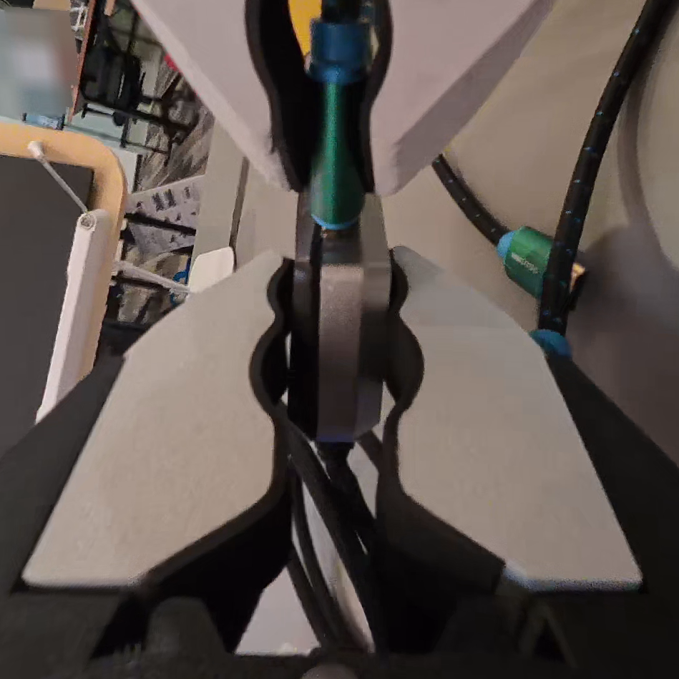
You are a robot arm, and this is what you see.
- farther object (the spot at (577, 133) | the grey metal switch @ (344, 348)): spot at (577, 133)
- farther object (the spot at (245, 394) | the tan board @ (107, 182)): tan board @ (107, 182)
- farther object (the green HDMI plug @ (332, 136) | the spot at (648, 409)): spot at (648, 409)
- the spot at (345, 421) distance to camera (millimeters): 111
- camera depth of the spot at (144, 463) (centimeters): 8
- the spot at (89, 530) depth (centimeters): 7
